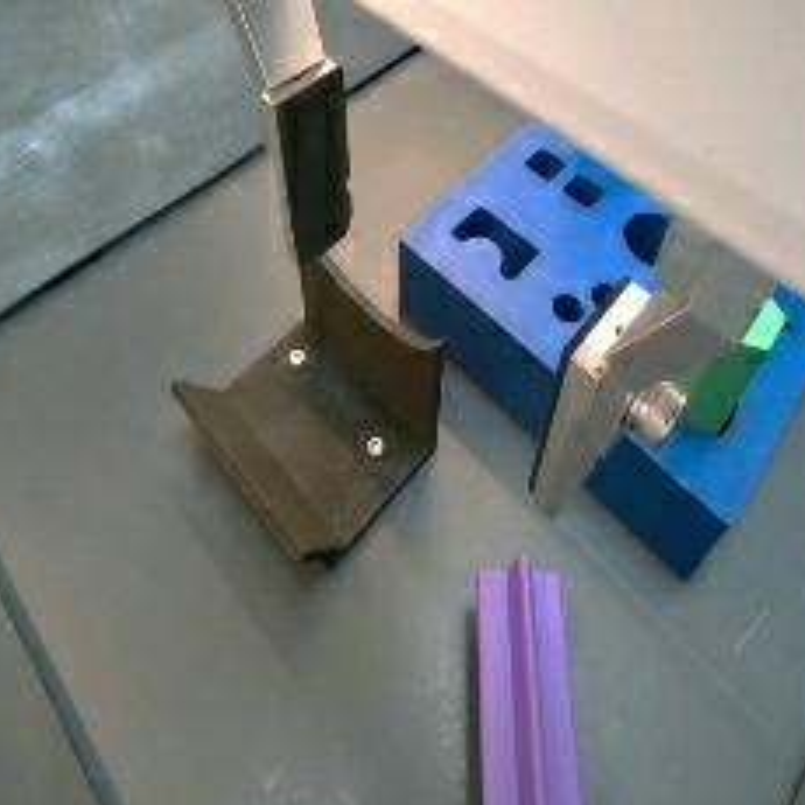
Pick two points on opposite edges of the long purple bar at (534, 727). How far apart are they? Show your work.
True size ≈ 4.2 cm
Endpoints: (482, 730), (572, 725)
Size in pixels = √((572 - 482)² + (730 - 725)²) = 90 px
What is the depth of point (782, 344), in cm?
31.7
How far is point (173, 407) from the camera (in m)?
0.357
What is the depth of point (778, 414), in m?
0.295
